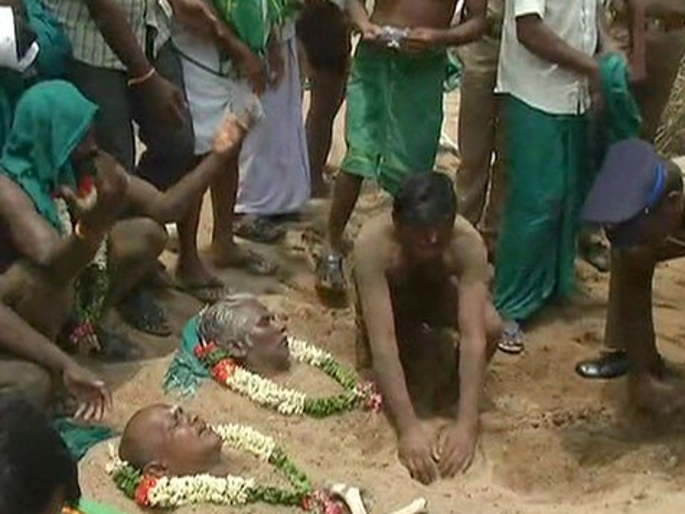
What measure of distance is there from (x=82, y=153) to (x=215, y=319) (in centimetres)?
83

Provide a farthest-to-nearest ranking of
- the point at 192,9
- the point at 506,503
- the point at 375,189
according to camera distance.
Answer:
the point at 375,189, the point at 192,9, the point at 506,503

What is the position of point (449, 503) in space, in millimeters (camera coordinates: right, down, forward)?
(325, 750, 4415)

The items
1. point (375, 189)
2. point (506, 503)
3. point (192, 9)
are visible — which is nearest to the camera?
point (506, 503)

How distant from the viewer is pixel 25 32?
4587 mm

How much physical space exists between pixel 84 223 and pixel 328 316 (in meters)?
1.63

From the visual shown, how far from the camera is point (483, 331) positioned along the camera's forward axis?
4.94m

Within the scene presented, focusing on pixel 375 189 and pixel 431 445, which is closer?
pixel 431 445

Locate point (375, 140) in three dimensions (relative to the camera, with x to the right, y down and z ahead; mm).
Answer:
(134, -469, 5870)

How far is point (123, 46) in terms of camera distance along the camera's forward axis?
4923 millimetres

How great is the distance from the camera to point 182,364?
5008mm

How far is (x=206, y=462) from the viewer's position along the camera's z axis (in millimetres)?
4332

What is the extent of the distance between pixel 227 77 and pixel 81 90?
28.8 inches

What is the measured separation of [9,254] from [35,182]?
0.89 ft

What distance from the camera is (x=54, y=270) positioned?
4462 millimetres

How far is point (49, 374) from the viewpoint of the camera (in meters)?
4.29

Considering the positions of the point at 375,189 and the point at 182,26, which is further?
the point at 375,189

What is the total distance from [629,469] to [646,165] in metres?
1.01

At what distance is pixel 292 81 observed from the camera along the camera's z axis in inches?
241

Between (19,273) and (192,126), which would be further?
(192,126)

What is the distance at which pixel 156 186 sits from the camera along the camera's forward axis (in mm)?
5414

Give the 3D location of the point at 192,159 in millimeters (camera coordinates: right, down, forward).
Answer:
(-564, -366, 5471)

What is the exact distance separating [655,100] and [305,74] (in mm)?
1979
